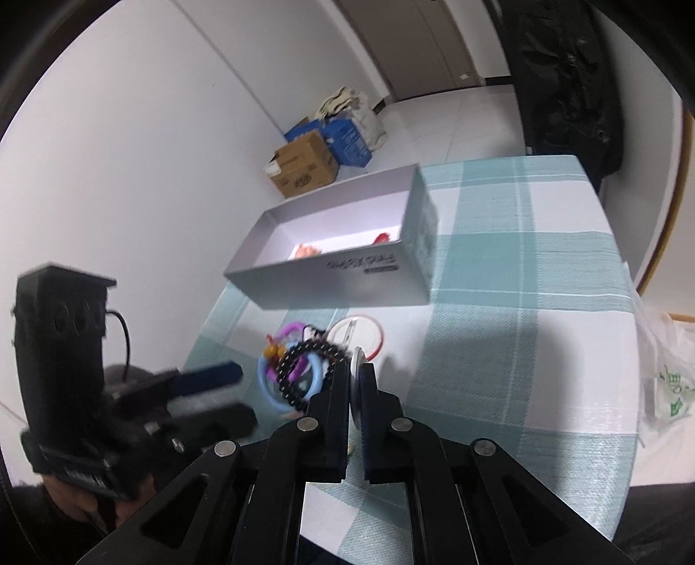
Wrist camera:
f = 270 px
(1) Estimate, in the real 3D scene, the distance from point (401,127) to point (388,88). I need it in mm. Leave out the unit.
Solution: 857
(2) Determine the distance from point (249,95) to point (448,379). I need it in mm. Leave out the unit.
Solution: 1477
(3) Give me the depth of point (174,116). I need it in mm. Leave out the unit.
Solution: 708
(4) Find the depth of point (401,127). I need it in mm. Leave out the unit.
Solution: 1518
